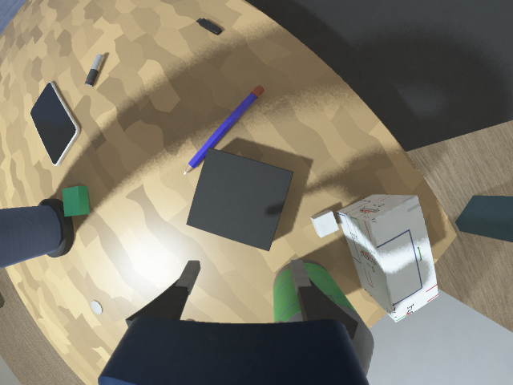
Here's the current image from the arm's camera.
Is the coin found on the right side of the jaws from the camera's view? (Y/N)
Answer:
N
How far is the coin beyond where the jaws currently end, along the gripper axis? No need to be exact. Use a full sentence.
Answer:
The approach depth from the fingertips to the coin is about 8 cm.
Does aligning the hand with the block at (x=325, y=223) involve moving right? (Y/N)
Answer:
Y
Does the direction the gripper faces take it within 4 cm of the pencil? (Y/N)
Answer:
N
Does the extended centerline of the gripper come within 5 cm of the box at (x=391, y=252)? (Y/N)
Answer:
N
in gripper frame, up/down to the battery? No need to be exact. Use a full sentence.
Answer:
In the tool frame, the up-or-down offset from the tool line to the battery is 20 cm up.
